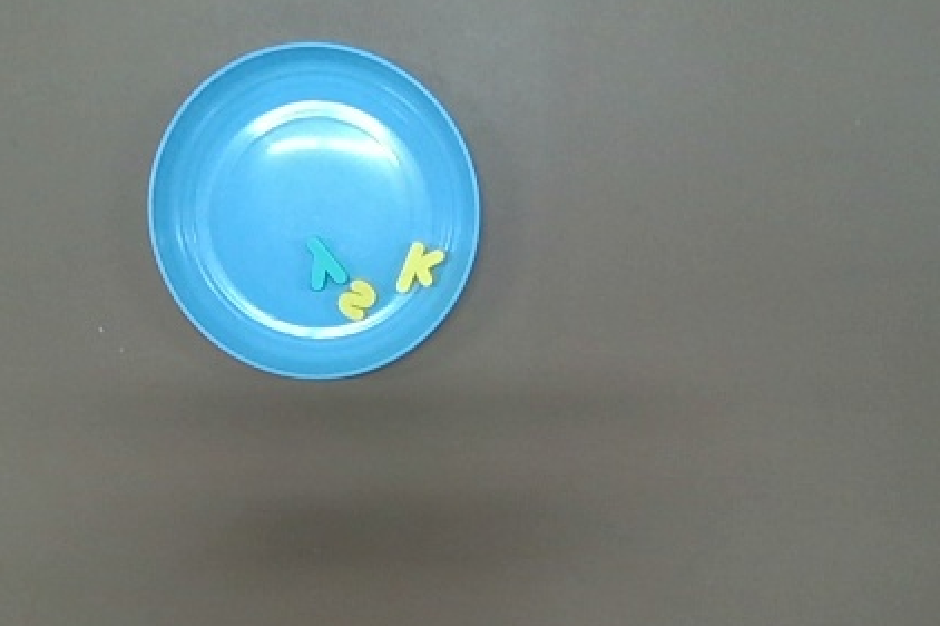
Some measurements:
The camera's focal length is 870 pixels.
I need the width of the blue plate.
19.6 cm
